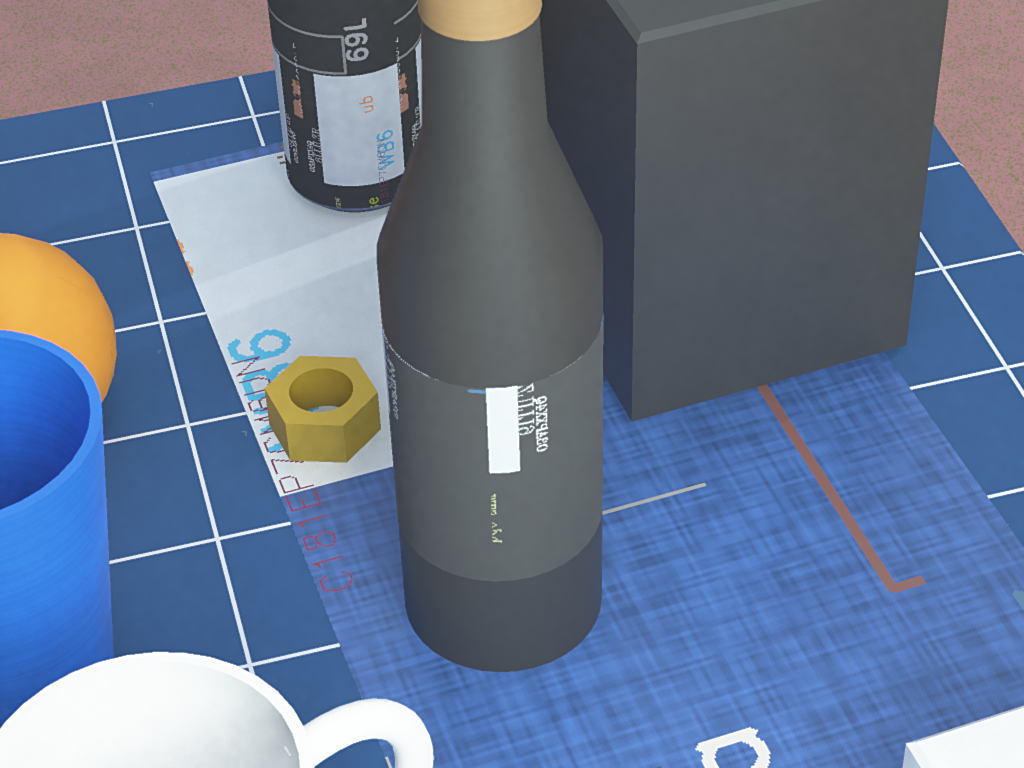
The range offset of the nut at x=320, y=390 beyond point x=475, y=314 is 175 millimetres.
The range offset of point x=253, y=54 beyond point x=361, y=3 is 1500 millimetres.
The range offset of point x=1001, y=673 beyond point x=502, y=296 is 92 millimetres.
The range offset of point x=109, y=428 beyond point x=420, y=351 is 159 millimetres.
Straight-line distance, the nut at x=320, y=390 to point x=1001, y=673: 238 millimetres.
Measured point to point, point x=420, y=351 and point x=475, y=314 are 24 millimetres apart.
